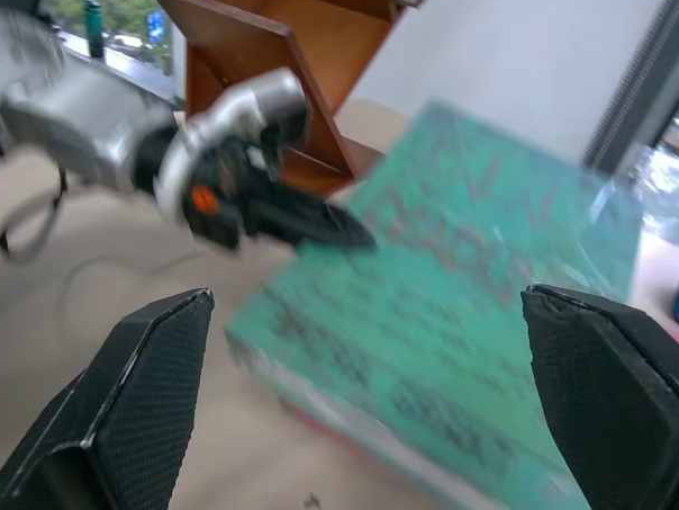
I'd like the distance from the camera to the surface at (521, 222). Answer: Approx. 10.3 in.
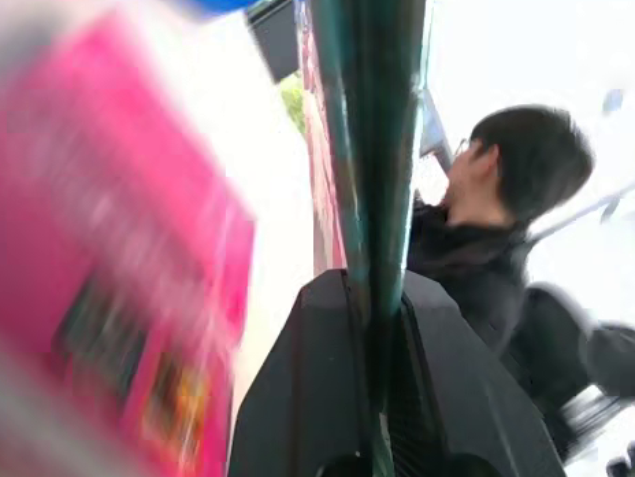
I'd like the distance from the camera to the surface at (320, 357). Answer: Approx. 2.7 in.
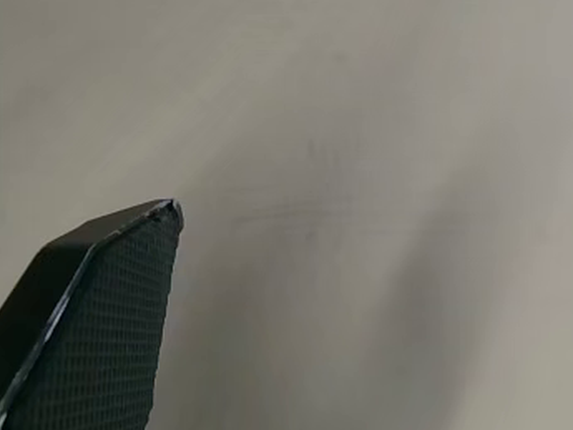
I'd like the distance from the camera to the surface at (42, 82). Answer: Approx. 7.4 in.
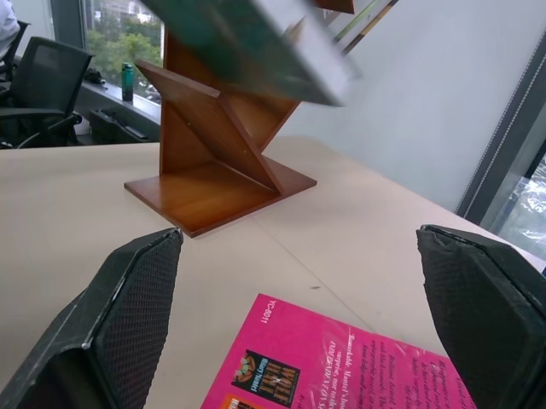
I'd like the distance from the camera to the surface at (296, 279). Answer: Approx. 14.8 in.
